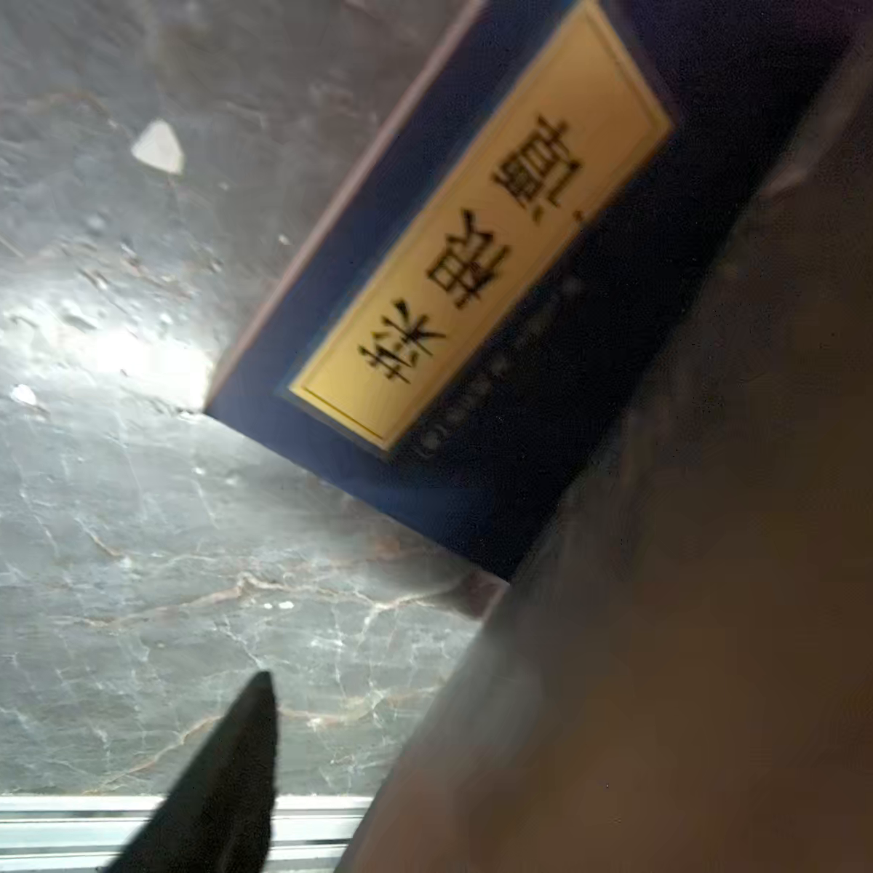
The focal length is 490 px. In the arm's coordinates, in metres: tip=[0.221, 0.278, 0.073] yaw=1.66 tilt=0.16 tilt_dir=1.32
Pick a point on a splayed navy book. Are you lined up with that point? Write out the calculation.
Splayed navy book: at (479, 264)
Spot straight below the gripper: (364, 504)
Offset right in the image ≈ 0.024 m
Offset up in the image ≈ 0.068 m
Image right, in the arm's axes = (cos(yaw), sin(yaw)) = (cos(1.66), sin(1.66)) = (-0.089, 0.996)
Image up, in the arm's axes = (-sin(yaw), cos(yaw)) = (-0.996, -0.089)
Move = offset right × image right + offset up × image up = 0.024 × (-0.089, 0.996) + 0.068 × (-0.996, -0.089) = (-0.070, 0.018) m
Goal = tip + move = (0.221, 0.278) + (-0.070, 0.018) = (0.151, 0.296) m
Distance to move = √((-0.070)² + 0.018²) = 0.072 m
Lined up (within 0.02 m)? 0.072 ≥ 0.02, so no
